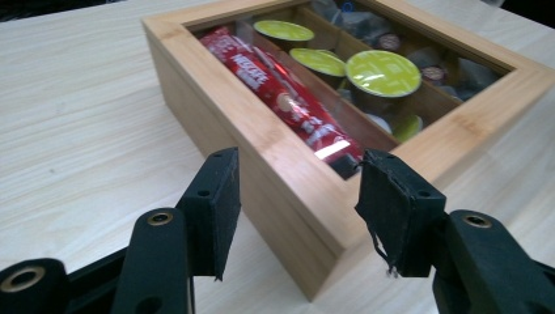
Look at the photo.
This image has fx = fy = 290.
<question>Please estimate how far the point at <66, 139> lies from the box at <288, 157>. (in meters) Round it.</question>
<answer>0.22</answer>
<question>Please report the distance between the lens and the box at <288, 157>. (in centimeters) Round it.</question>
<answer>14</answer>
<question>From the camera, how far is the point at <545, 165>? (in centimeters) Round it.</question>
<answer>27</answer>
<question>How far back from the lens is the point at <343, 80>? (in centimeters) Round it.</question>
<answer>22</answer>
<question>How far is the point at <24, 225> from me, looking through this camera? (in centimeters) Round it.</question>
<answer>20</answer>
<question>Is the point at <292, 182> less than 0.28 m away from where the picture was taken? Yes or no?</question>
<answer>Yes</answer>
